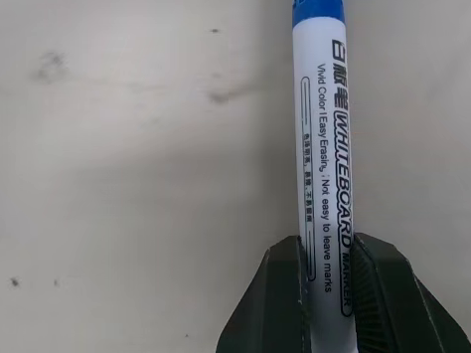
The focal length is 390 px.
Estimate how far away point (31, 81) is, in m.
0.118
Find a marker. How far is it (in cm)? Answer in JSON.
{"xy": [322, 99], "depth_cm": 9.0}
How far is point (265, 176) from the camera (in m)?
0.107
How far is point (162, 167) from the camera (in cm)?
11.2
